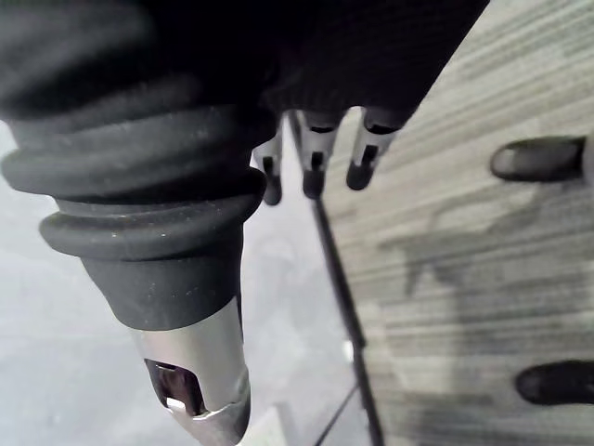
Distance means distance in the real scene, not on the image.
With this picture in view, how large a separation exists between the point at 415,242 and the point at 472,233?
0.099 meters

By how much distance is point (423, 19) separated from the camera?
0.204 ft

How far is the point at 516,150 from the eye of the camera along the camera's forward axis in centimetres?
46.8

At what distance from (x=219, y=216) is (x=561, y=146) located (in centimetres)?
57.6

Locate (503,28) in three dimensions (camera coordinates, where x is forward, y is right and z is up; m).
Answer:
(0.473, 0.353, 0.338)

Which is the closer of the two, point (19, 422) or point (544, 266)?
point (19, 422)

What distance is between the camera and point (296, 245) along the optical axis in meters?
0.531

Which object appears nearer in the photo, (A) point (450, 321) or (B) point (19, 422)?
(B) point (19, 422)

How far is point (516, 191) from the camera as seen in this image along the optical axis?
0.475 meters

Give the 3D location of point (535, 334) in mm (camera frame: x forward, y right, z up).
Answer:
(468, 404, -173)

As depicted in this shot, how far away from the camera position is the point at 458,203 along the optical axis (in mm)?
526

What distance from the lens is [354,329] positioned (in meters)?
0.625

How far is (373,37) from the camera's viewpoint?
0.063m

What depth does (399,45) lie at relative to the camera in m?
0.067

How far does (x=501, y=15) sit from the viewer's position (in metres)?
0.475

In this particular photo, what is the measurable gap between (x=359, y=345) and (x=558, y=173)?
0.469 metres

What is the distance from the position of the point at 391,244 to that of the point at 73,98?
60.9 centimetres

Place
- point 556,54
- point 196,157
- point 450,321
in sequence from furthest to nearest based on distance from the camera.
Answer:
point 450,321 > point 556,54 > point 196,157

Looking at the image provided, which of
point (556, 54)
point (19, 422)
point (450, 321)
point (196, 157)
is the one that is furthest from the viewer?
point (450, 321)

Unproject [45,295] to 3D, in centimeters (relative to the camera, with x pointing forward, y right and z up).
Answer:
(22.2, -19.7, -5.2)

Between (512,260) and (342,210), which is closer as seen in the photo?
(512,260)

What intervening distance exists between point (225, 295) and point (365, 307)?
2.025 ft

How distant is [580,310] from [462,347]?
19.1 centimetres
